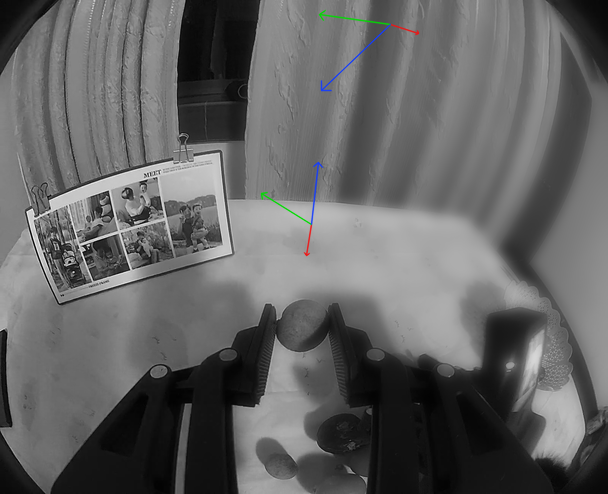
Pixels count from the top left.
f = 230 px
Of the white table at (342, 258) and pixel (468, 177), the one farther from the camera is pixel (468, 177).
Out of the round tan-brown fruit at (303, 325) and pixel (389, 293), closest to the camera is the round tan-brown fruit at (303, 325).
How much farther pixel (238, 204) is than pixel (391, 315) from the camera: 9.7 centimeters.
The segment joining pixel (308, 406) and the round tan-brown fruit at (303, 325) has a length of 13.0 centimeters.
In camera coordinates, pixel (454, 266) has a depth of 36.3 centimeters.
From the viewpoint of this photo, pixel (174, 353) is 19.7 centimeters away.
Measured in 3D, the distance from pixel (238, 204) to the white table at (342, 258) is 18.8 centimeters.
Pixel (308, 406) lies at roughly 18.1 centimeters from the camera.
